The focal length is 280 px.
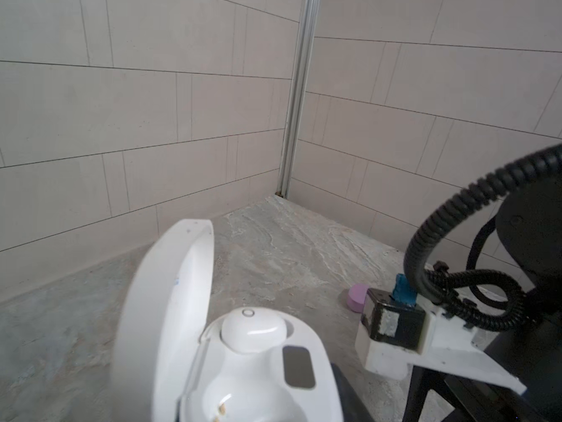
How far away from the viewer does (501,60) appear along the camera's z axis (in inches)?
23.20

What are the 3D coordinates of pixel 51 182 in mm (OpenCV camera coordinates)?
(-384, -45, 445)

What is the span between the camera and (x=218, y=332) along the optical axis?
0.279 feet

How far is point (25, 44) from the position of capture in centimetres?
36.8

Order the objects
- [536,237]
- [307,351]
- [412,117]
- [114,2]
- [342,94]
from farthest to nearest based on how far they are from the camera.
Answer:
[342,94]
[412,117]
[114,2]
[536,237]
[307,351]

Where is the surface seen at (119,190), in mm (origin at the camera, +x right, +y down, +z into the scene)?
(-326, -38, 546)

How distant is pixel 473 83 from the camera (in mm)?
625

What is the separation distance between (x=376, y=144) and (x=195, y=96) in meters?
0.482

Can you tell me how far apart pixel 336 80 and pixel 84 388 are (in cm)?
81.9

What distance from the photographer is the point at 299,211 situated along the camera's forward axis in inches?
34.41

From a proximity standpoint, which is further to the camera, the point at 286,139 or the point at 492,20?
the point at 286,139

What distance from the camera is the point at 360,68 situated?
2.469ft

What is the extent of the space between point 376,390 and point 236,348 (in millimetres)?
386

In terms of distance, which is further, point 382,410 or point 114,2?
point 114,2

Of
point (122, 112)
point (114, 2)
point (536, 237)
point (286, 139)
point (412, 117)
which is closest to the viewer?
point (536, 237)

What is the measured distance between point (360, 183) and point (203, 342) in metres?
0.806

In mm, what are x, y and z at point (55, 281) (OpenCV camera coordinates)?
(-413, 121, 487)

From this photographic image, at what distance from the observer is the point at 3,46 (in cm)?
35.1

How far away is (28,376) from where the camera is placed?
1.052ft

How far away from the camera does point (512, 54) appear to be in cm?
57.8

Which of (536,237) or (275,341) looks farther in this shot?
(536,237)

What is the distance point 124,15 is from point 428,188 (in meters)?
0.731

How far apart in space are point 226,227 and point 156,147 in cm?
25.2
